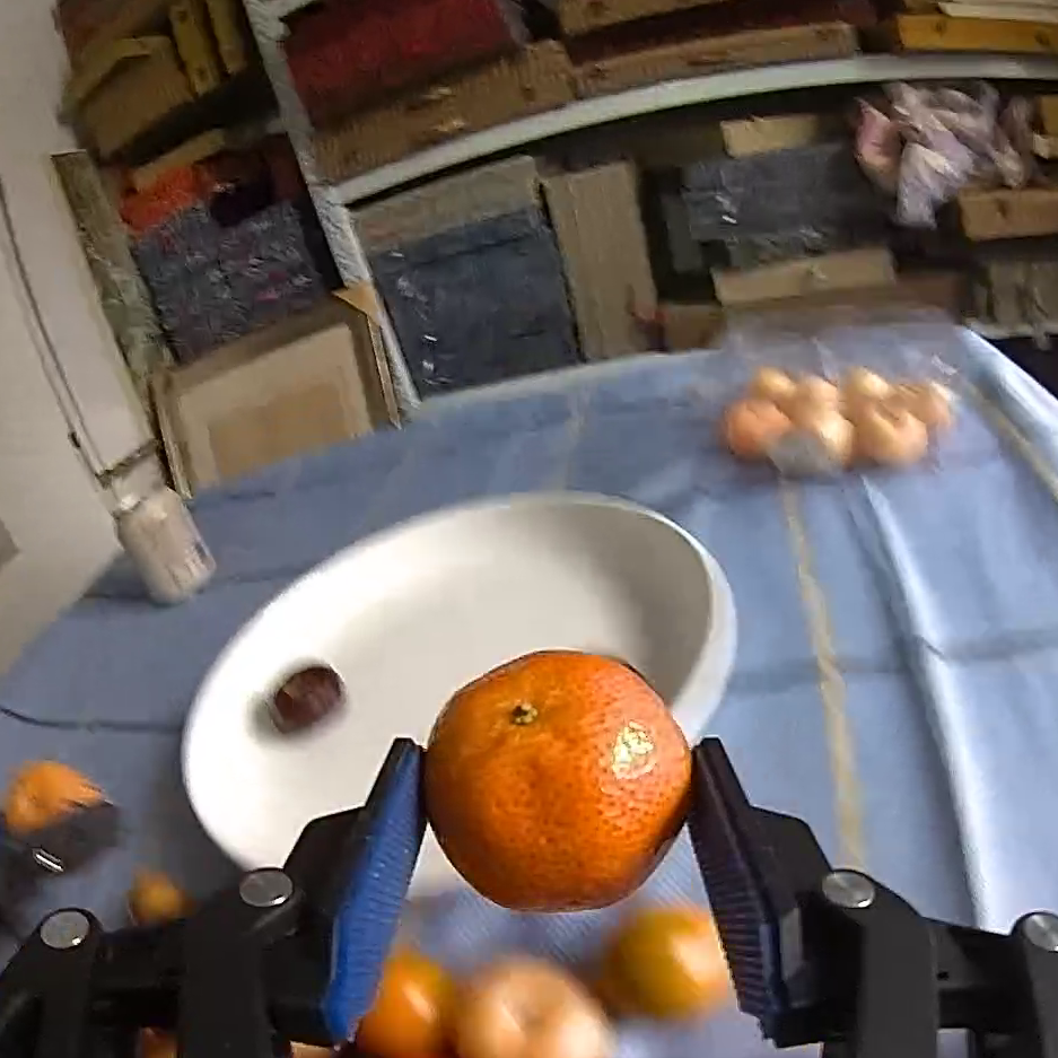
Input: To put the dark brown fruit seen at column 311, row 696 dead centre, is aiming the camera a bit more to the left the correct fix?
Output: Yes
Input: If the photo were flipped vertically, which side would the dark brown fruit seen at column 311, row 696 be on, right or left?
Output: Left
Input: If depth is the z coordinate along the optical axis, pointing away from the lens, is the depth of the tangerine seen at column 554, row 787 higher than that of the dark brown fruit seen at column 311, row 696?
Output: No
